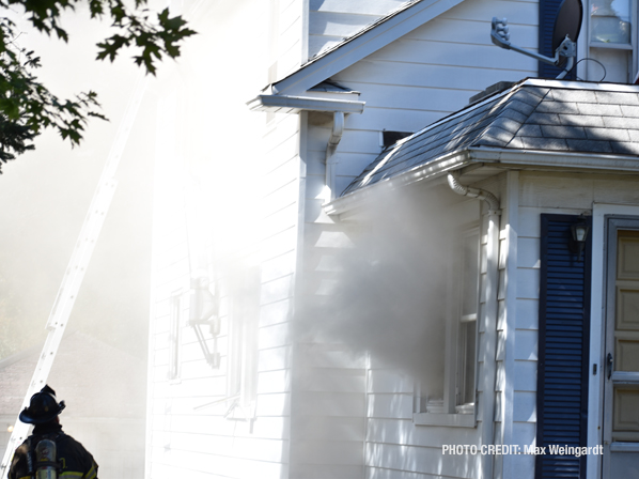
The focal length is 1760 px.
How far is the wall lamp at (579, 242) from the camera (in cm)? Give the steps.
Endpoints: (585, 219), (576, 261)
True span ~ 31.4 cm
Span in the image = sqrt((585 - 576)**2 + (261 - 219)**2) = 43 px
Depth = focal length * true span / span in the image = 1760 * 31.4 / 43 = 1285.2 cm
